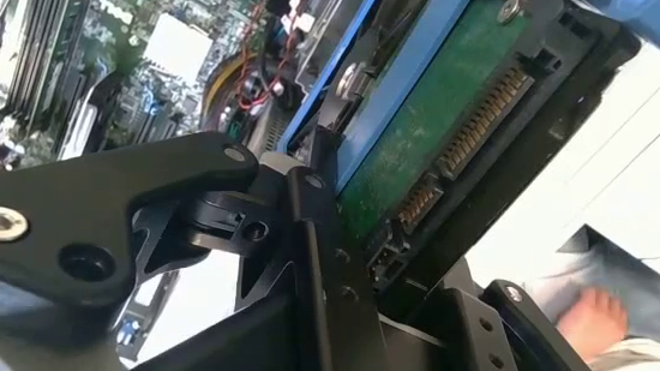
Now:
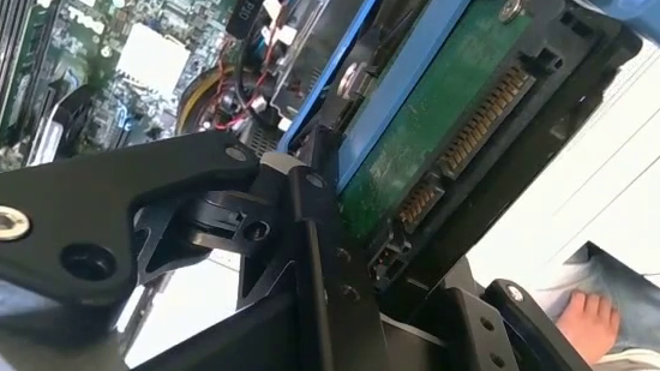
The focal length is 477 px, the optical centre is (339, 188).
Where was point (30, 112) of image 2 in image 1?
[61, 98]
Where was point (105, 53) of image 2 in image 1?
[132, 42]
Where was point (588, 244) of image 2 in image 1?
[586, 227]
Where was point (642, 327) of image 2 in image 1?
[641, 315]
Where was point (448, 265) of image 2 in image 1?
on the gripper
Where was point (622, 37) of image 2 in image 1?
on the gripper
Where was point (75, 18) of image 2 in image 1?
[105, 9]
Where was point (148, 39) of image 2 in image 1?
[173, 28]
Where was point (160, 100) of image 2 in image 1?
[183, 86]
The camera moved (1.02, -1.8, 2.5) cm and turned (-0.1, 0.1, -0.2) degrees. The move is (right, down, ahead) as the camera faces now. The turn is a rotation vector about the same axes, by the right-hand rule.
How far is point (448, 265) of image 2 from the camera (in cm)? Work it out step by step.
Match in image 1: it moves with the camera, so can't triangulate
Depth: about 10.9 cm
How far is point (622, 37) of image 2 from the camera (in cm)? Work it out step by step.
Match in image 1: it moves with the camera, so can't triangulate
Depth: about 8.2 cm
